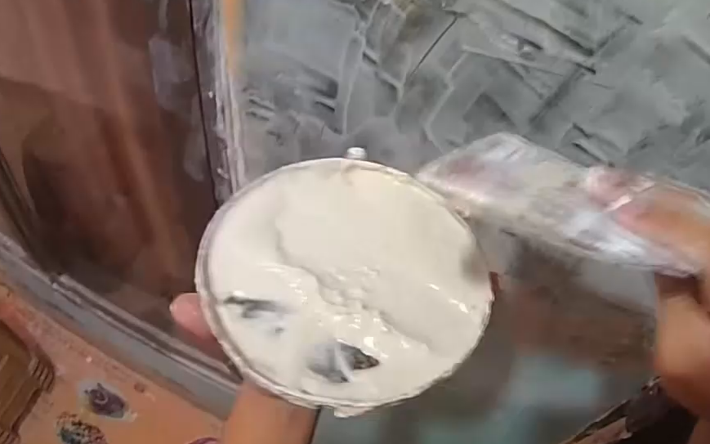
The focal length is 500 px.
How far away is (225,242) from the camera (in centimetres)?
26.9

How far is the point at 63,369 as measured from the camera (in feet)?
5.128

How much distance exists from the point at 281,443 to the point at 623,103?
353 mm

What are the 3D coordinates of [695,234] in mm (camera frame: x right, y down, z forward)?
(116, 5, 143)

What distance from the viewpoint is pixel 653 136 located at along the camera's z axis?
0.339m

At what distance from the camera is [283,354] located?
0.239 meters

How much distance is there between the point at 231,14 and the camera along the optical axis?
416 millimetres

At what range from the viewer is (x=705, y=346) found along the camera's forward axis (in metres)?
0.162

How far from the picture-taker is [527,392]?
26.23 inches

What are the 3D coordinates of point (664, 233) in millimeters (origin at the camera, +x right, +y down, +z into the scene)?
(106, 4, 149)

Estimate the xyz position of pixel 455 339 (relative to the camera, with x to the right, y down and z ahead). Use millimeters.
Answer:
(50, 60, 246)

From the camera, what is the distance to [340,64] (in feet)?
1.355

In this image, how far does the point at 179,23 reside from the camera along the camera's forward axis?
1.495ft
